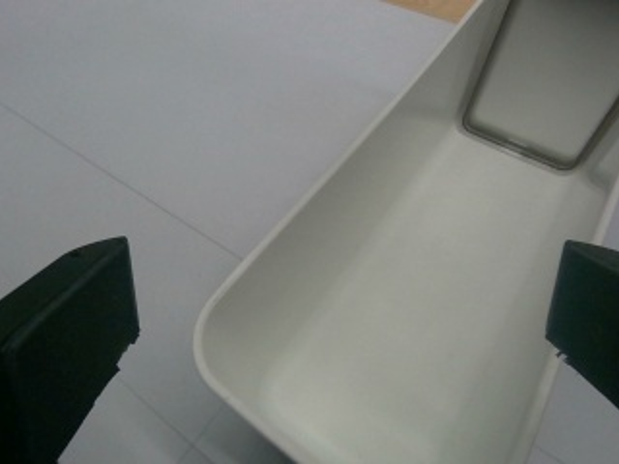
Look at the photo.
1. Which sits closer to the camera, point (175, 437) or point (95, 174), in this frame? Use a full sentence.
Measured from the camera, the closer of point (175, 437) and point (95, 174) is point (175, 437).
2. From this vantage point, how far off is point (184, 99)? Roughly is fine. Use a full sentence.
Measured from the camera, point (184, 99) is 34 cm away.
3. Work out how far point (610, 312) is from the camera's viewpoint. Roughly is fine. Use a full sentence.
Seen from the camera, point (610, 312) lies at a depth of 8 cm.
